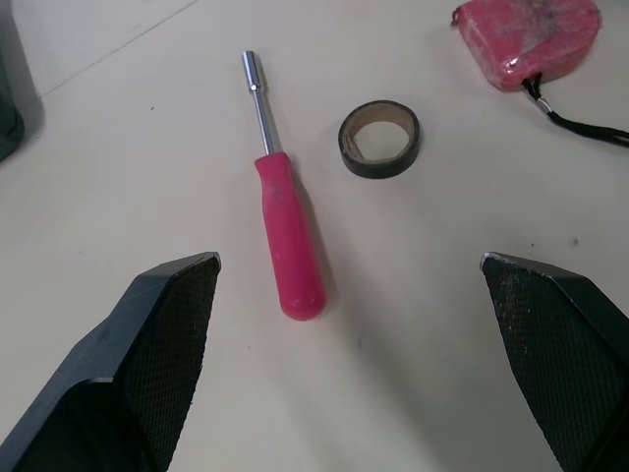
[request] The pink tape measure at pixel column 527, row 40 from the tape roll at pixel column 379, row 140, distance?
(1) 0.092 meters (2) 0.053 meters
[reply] 1
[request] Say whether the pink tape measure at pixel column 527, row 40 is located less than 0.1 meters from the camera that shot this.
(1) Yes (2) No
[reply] 2
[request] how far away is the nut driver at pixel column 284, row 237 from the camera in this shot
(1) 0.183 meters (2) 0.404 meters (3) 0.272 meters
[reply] 1
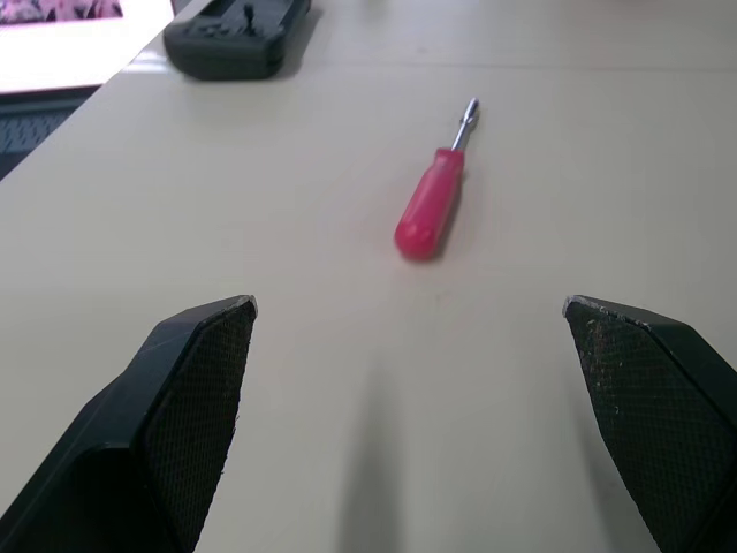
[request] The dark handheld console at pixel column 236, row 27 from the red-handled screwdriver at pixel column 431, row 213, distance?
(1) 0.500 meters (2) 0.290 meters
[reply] 2
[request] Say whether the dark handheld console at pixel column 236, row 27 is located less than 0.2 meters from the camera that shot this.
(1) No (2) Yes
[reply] 1
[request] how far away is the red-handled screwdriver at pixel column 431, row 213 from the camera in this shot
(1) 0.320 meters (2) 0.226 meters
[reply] 2
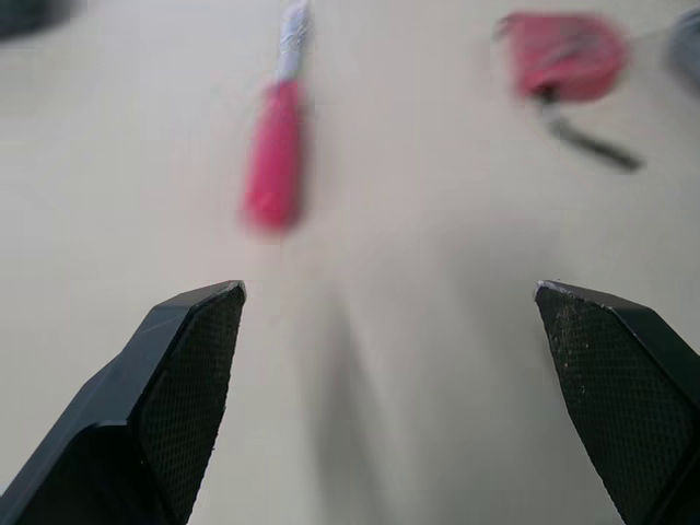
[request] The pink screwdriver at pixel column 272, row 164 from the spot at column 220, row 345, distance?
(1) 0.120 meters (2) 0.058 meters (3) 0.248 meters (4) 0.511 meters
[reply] 1
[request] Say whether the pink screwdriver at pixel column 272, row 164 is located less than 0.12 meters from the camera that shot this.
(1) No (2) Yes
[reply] 1
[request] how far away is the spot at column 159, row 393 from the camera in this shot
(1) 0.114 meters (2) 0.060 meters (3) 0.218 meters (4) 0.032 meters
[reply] 2
